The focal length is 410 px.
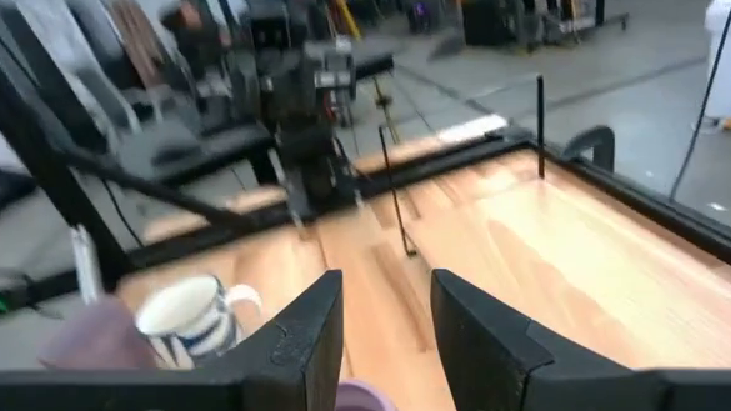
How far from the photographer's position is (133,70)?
344.1 cm

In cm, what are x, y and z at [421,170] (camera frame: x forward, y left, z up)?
(70.3, -9.6, 5.9)

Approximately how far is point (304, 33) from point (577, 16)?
14.137ft

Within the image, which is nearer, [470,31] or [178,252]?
[178,252]

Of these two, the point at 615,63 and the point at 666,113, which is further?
the point at 615,63

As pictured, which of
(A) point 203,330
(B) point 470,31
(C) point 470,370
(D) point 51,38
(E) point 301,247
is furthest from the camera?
(B) point 470,31

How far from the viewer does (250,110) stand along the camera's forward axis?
44.0cm

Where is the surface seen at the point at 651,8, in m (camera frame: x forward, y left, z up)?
(4.464, -3.056, 2.108)

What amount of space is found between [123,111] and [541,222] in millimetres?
2590

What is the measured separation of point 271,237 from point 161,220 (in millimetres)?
280

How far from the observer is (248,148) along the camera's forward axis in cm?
93.9

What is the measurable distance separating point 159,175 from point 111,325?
1.771 feet

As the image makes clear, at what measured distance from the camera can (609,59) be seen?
11.337 feet

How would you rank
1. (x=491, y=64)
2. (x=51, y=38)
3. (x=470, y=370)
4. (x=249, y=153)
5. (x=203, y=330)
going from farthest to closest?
(x=491, y=64) → (x=51, y=38) → (x=249, y=153) → (x=203, y=330) → (x=470, y=370)

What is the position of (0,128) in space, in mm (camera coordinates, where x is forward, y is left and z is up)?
(515, 476, 101)

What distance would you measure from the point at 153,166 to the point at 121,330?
0.63 m

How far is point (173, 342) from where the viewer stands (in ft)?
1.14

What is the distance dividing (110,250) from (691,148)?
8.169 feet

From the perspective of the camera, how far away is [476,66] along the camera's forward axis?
13.650ft

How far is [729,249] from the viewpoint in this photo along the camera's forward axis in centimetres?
40.7

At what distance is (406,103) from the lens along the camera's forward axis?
11.654 ft

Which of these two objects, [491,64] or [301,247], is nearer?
[301,247]

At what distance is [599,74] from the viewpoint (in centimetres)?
323.0
